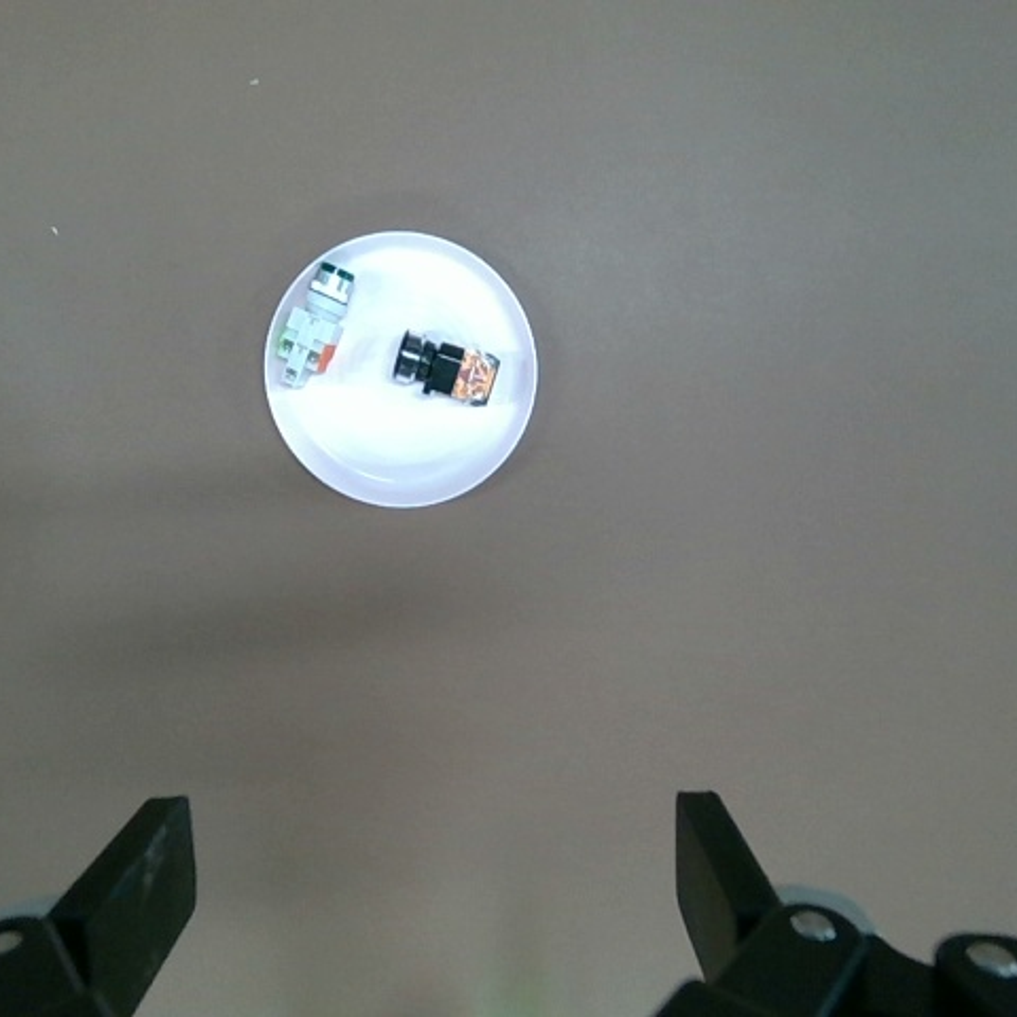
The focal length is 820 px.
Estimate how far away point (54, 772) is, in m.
0.62
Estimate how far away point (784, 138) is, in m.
0.55
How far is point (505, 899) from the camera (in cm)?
64.9
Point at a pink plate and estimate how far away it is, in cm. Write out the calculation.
Pixel: (484, 456)
Endpoints: (400, 232), (400, 507)
Size in pixels = 507 - 232 = 275 px
Physical size ≈ 18.6 cm
Depth = focal length × physical size / size in pixels = 820 × 18.6 / 275 = 55.5 cm
